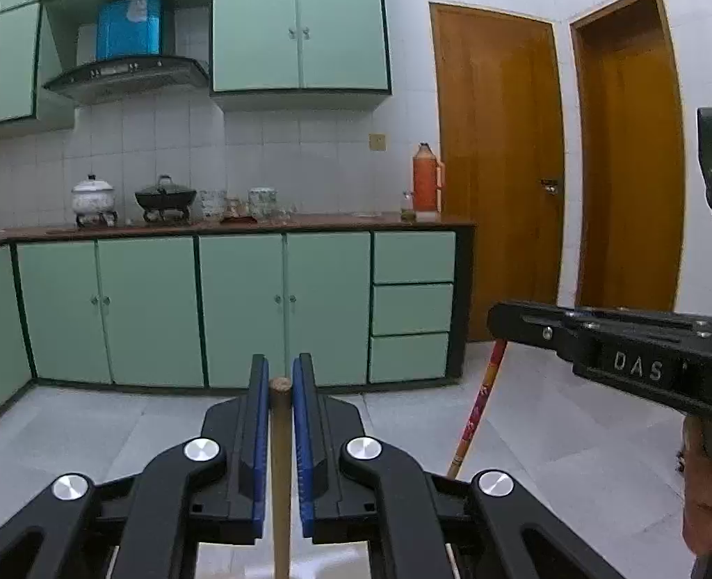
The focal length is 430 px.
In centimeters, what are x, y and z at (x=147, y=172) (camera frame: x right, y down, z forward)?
(-110.7, -62.5, 202.7)

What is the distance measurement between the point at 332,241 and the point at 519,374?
4.067 ft

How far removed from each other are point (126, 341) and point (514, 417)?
1.756 m

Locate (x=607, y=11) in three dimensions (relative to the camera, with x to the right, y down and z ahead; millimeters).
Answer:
(1543, -1497, 1744)

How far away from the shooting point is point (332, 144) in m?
2.171

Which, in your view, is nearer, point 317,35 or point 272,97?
point 317,35

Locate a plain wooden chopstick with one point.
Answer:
(280, 513)

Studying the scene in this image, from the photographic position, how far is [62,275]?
1.587m

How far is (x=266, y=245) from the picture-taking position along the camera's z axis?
1709 mm

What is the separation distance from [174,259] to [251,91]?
0.791m

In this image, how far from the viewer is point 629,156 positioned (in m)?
2.087

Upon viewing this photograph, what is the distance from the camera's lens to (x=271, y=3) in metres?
1.536

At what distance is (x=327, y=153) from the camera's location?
2.177 m

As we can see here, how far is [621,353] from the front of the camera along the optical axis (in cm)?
12.4

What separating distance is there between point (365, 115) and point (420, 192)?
1.868 feet

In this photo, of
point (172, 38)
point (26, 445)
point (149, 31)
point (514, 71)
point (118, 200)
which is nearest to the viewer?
point (26, 445)

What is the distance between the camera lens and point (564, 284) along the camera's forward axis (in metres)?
2.592

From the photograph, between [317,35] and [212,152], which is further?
[212,152]
